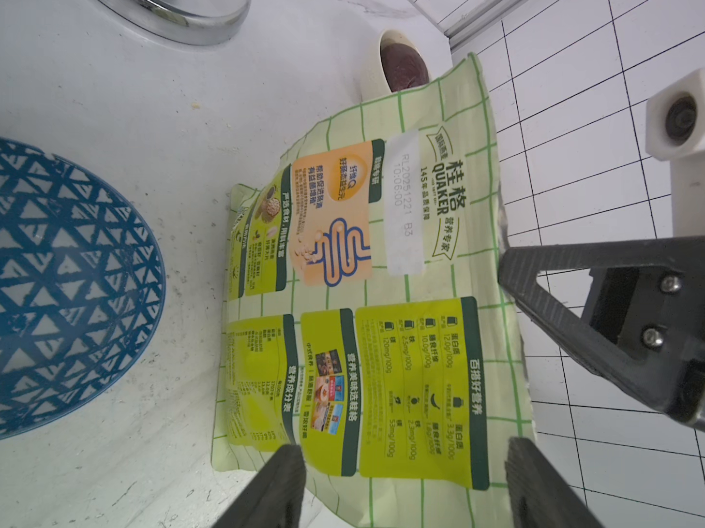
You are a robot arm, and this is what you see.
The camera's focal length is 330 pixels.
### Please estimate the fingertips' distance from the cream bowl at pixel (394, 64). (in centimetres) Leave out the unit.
38.0

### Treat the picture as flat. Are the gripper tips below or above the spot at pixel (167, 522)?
above

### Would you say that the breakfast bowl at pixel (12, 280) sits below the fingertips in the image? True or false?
false

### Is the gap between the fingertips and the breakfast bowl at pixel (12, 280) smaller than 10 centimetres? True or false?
false

